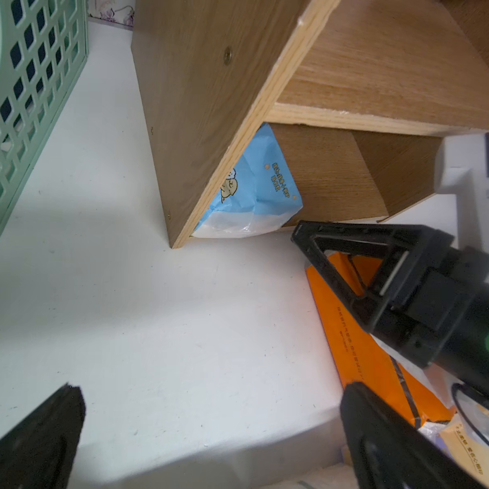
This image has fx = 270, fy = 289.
**Question:** Along the line the hand is pointing, how far ahead of the fingertips does the orange pack @ 357,351 lie, in inches?
**Answer:** 5.0

**Question:** distance left right from fingers to the orange pack @ 357,351, in inches? Positive means right.
**Answer:** +5.4

